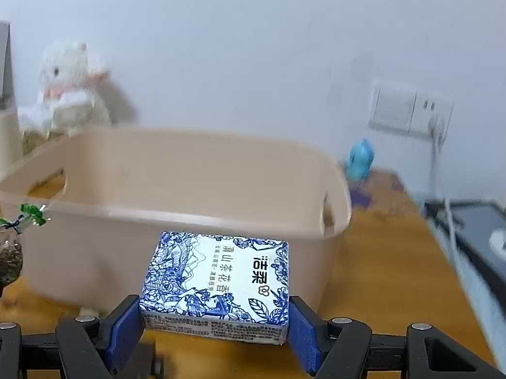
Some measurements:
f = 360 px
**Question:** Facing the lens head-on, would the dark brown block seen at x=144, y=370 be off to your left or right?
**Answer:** right

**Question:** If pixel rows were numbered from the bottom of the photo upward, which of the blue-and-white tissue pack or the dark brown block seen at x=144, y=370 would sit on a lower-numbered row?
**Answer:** the dark brown block

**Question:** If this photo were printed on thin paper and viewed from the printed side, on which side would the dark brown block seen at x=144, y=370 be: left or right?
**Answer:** left

